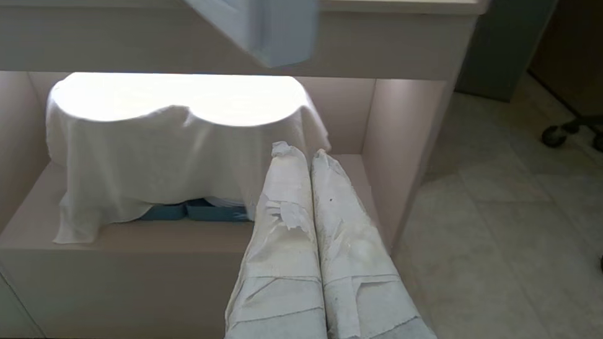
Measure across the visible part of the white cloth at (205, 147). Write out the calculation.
Physical size: about 59.3 cm
Edges: (53, 159), (326, 139)
Size in pixels = sqrt((326 - 53)^2 + (159 - 139)^2) = 274 px
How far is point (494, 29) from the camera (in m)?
1.93
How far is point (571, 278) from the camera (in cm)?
130.6
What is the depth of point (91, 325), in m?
1.02
